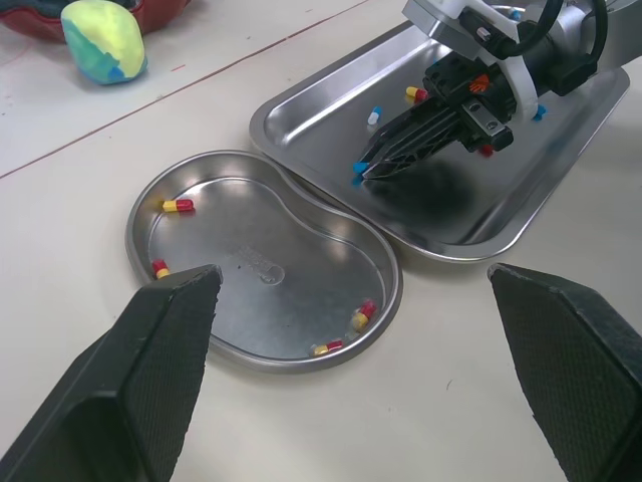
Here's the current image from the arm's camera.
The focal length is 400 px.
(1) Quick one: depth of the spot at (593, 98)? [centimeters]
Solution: 34.1
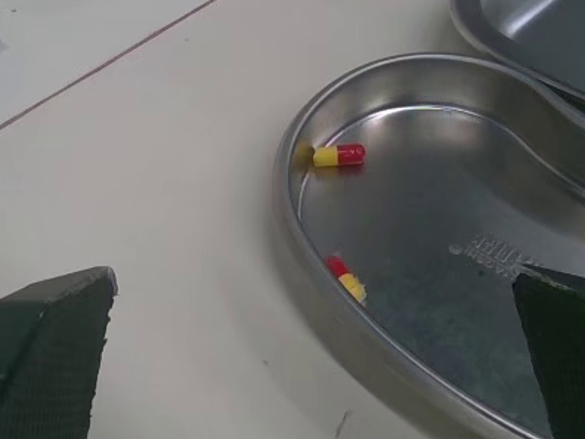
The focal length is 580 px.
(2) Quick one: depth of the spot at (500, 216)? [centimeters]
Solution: 20.5
